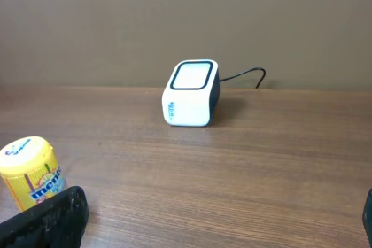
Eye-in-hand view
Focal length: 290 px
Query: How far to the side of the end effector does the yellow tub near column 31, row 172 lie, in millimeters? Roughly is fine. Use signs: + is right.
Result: -220
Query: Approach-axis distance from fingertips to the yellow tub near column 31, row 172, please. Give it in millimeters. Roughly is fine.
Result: 182
